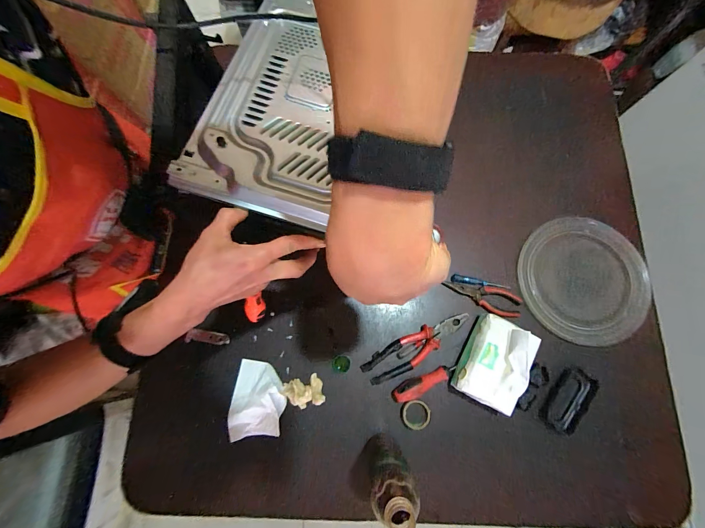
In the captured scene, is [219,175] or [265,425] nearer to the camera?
[219,175]

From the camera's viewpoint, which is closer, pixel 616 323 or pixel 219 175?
pixel 219 175

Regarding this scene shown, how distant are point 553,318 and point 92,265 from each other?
751mm

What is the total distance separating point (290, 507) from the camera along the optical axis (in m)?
0.519

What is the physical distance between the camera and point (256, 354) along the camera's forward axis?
569 mm

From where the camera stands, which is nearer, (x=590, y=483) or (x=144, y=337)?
(x=144, y=337)

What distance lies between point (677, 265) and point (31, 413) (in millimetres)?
1395

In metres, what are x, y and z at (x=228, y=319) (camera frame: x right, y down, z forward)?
(-0.233, 0.104, 0.581)

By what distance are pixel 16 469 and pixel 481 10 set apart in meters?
2.057

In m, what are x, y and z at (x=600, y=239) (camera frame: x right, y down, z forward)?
(0.498, -0.049, 0.624)

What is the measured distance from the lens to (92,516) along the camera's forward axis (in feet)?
3.214

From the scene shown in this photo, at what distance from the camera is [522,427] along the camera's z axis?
0.564m

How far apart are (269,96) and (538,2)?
1279 mm

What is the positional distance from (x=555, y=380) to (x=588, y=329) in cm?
12.1

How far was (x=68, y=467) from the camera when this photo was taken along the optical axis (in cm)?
98.2

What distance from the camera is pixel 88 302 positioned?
458mm

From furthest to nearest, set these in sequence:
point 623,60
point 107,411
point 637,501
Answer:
point 623,60
point 107,411
point 637,501

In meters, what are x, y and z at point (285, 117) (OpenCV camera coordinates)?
(-0.085, -0.183, 0.385)

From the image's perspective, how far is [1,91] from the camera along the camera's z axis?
0.199 metres

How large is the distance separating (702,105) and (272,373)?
1.351 m

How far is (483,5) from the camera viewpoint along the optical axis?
101.9 cm

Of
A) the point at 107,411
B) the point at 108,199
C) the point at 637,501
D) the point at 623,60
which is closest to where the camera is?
the point at 108,199

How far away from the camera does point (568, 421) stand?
0.529 meters
